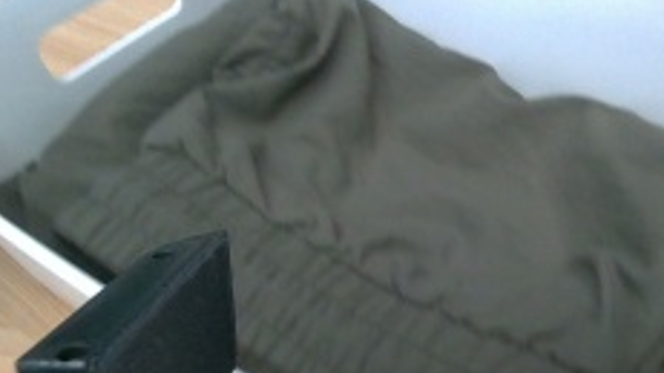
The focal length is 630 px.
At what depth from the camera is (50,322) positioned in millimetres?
255

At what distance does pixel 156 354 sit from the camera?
74mm

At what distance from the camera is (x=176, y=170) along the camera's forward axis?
0.231 m

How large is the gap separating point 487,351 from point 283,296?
6.7cm

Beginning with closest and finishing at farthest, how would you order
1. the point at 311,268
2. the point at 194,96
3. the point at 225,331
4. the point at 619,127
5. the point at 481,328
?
the point at 225,331 < the point at 481,328 < the point at 311,268 < the point at 619,127 < the point at 194,96

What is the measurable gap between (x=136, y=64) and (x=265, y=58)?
5.3 cm

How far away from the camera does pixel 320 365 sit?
18.5 centimetres

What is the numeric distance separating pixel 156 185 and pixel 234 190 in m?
0.027

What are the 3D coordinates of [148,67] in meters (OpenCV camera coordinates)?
(-0.072, -0.047, 0.268)

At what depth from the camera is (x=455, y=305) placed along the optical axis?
0.626 feet

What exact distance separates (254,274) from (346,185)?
64 millimetres

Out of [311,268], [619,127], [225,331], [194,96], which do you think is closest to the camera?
[225,331]

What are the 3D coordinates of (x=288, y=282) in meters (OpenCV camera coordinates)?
(-0.013, 0.031, 0.203)

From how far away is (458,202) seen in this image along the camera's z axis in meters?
0.244

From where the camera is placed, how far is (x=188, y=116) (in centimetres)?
24.8

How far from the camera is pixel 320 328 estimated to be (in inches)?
7.54

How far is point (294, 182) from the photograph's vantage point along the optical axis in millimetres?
248

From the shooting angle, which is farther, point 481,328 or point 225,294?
point 481,328

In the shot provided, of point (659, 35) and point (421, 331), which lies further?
point (659, 35)

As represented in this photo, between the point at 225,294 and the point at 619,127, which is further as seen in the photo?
the point at 619,127

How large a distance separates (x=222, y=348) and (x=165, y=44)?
207mm

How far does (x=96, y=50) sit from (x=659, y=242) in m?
0.330

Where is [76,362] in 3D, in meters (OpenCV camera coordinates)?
(-0.025, 0.018, 0.064)
